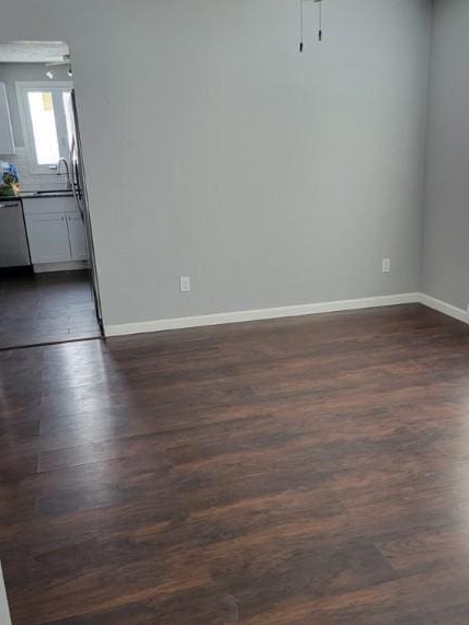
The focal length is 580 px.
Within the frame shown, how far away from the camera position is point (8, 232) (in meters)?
7.31

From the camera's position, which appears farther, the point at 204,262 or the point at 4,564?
the point at 204,262

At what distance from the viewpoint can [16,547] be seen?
2.26m

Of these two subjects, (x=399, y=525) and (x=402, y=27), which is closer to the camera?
(x=399, y=525)

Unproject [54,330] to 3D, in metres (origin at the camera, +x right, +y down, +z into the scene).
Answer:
(-1.58, 0.16, 5.15)

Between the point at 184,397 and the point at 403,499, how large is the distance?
1.59m

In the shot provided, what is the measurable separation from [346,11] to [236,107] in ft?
3.84

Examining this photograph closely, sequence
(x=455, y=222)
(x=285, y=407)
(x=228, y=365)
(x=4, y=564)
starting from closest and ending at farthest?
(x=4, y=564)
(x=285, y=407)
(x=228, y=365)
(x=455, y=222)

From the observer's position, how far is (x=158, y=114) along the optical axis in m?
4.60

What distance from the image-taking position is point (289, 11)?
4652 millimetres

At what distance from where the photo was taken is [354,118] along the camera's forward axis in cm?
501

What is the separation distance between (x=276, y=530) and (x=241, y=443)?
0.75 metres

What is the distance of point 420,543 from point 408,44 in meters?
4.27

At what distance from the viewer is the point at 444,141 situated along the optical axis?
4975mm

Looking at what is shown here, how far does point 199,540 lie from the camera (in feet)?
7.39

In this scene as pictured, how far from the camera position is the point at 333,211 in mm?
5136

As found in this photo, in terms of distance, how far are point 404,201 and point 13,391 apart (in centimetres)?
366

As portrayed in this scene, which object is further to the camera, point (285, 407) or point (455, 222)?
point (455, 222)

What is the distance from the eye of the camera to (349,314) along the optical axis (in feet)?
17.2

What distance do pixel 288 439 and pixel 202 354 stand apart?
1.49 meters

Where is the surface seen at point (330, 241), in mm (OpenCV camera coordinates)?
(855, -630, 5202)

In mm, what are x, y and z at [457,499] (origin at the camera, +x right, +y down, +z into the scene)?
(964, 810, 2439)

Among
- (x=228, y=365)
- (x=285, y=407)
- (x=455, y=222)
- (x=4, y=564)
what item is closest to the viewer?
(x=4, y=564)
